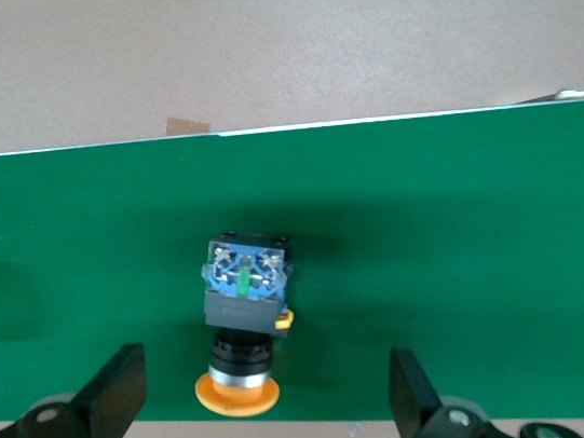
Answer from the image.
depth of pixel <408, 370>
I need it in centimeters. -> Its depth is about 12.9 cm.
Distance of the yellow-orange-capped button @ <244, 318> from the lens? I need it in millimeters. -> 178 mm.
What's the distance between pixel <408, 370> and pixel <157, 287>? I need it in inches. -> I get 5.3 in.
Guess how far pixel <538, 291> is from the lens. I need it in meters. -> Depth: 0.190 m.
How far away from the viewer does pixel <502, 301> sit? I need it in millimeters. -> It's about 193 mm away.
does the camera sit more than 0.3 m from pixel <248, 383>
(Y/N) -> N
